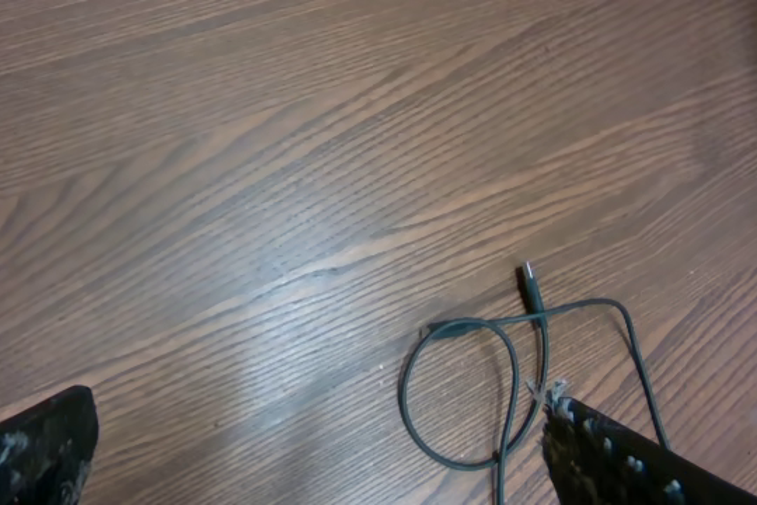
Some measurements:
In the gripper's forward direction, the gap from the tips to the plug at pixel (529,281) measures 0.228 m.
In this image, the plug at pixel (529,281) sits on the gripper's right.
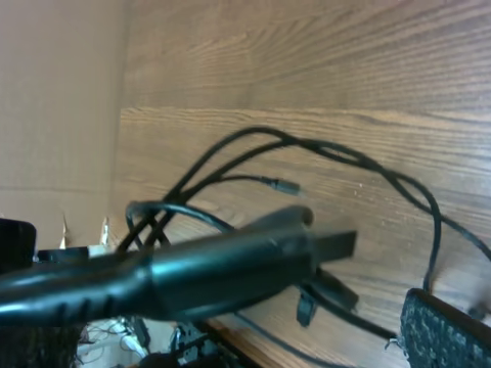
In the gripper's forward direction, the gap from the tips to the small plug at pixel (286,188) measures 0.339 m.
In this image, the small plug at pixel (286,188) sits on the gripper's right.
